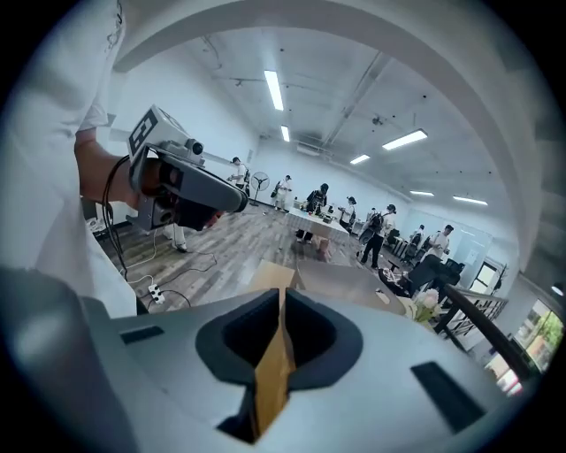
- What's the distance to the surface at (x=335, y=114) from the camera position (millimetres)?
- Around 2682 mm
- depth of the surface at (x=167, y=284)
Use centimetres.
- Around 106.8 cm
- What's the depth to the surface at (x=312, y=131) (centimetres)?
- Around 394.0 cm
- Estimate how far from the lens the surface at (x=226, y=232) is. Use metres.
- Around 2.570 m
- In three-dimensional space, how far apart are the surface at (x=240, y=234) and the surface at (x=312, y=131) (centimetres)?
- Around 405.0 cm
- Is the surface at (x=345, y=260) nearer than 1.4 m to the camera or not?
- No
